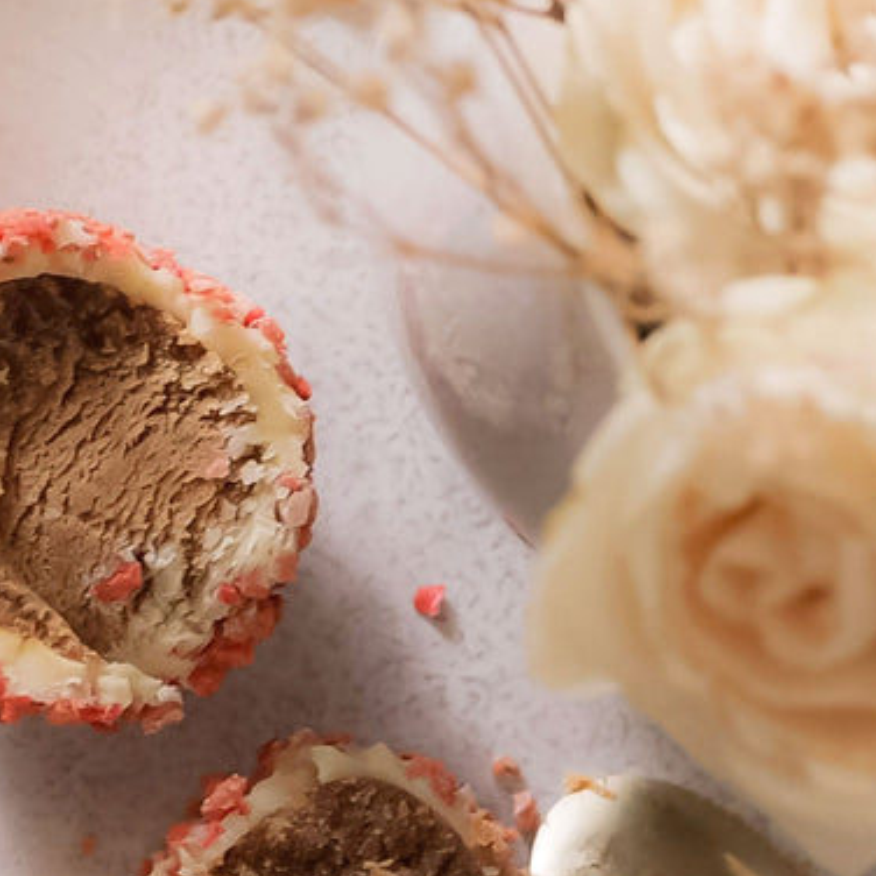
A straight line from the halved cake pop at [68, 478] to the chocolate filling at [68, 469] would be 1 mm long.
The halved cake pop at [68, 478] sits 222 mm from the camera.
